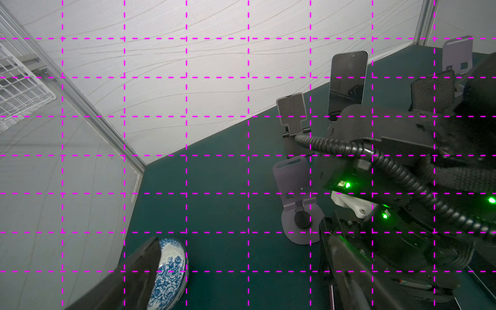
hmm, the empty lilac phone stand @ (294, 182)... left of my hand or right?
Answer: right
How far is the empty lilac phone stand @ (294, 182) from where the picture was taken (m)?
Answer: about 0.301 metres
